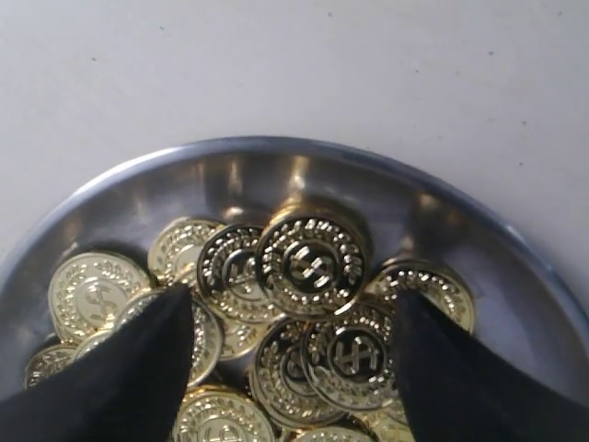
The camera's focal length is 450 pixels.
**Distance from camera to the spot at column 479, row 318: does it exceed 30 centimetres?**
no

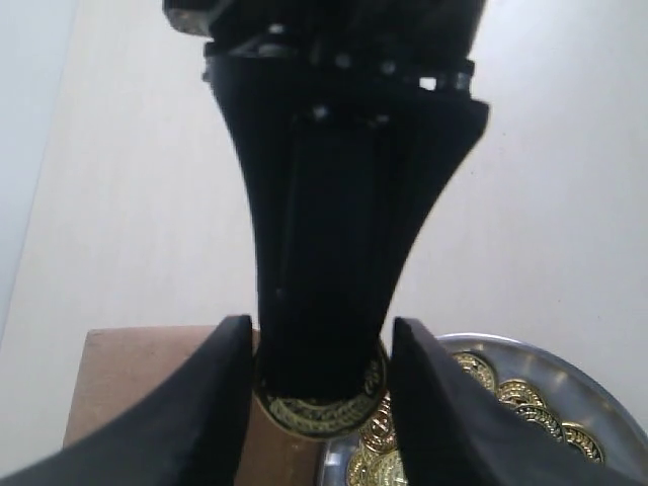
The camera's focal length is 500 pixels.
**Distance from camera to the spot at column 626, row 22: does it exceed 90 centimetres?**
no

